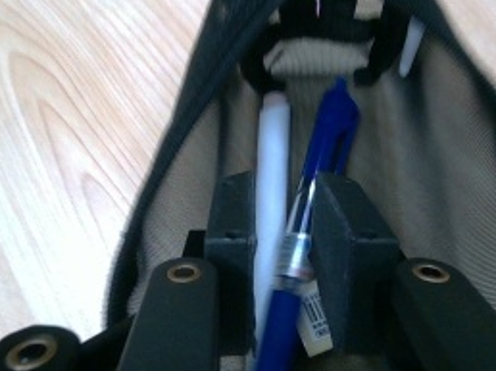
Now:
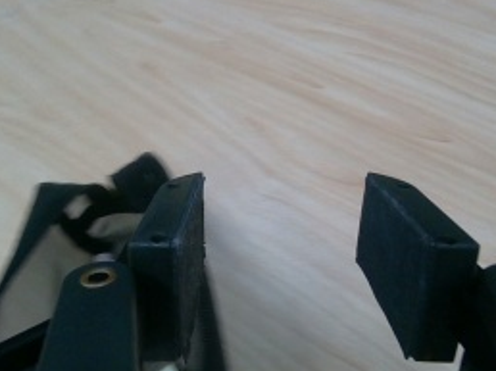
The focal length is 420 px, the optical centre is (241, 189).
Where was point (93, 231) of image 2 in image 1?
[268, 60]
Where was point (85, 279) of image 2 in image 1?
on the gripper
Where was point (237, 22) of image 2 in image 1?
out of view
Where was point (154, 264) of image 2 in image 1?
on the gripper
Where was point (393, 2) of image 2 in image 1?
out of view
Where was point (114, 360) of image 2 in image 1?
on the gripper
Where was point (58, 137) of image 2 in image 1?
out of view
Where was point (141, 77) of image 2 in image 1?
out of view
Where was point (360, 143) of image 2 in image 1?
out of view
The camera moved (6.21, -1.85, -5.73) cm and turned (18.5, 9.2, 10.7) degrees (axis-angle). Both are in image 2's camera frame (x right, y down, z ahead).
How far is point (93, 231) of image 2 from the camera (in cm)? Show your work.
In image 1: (268, 60)
Lens distortion: small
With the camera's turn undone = (268, 60) rotated by (-18.5, -9.2, -10.7) degrees = (189, 202)
Shift in x = 189 - 93 = 96 px
Pixels from centre = 189 - 241 = -52 px
Depth = (focal length * move right - pixels from centre * move ahead) / shift = (420 * 6.21 - (-52) * (-5.73)) / 96 = (2608.2 - 297.96) / 96 = 2310.24 / 96 = 24.1 cm
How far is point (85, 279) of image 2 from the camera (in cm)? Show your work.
In image 1: it moves with the camera, so can't triangulate
Depth by eye: about 7.0 cm
